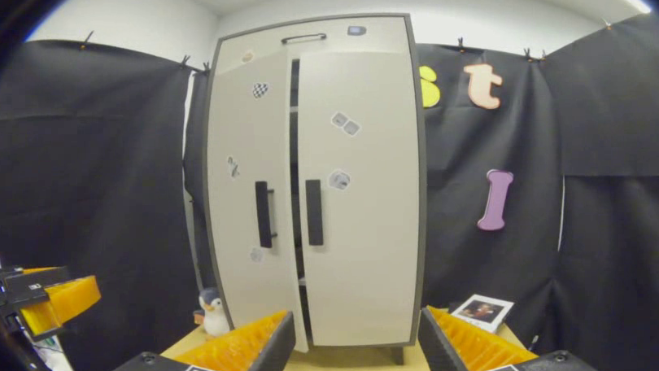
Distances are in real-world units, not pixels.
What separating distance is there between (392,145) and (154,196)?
3.397 feet

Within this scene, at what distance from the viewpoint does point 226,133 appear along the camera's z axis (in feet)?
1.840

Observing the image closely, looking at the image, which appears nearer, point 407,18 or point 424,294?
point 407,18

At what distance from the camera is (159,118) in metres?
0.991

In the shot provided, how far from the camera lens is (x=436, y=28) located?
3.461 feet

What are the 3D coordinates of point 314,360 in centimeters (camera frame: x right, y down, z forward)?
(-5.8, 57.0, 59.6)

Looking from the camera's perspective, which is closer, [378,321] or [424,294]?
[378,321]

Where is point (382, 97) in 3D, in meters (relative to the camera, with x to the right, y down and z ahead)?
(0.107, -0.212, 0.509)

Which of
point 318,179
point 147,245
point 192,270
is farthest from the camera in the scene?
point 192,270

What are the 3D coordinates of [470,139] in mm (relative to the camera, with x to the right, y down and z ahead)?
(612, -246, 1010)

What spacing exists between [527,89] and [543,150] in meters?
0.364

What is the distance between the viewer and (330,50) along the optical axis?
550mm

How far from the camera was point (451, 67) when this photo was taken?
1.040 meters

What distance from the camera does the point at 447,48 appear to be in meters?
1.039

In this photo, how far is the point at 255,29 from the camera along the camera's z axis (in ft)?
1.870

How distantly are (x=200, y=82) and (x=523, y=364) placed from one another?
5.132ft

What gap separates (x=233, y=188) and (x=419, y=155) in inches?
16.12

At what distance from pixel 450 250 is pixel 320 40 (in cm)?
102.7

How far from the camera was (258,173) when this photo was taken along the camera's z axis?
20.67 inches

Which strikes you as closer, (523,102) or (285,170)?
(285,170)

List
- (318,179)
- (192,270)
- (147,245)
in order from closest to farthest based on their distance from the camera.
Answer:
(318,179), (147,245), (192,270)

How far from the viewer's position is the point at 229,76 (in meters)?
0.564

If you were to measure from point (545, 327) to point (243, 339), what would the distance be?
4.895 ft
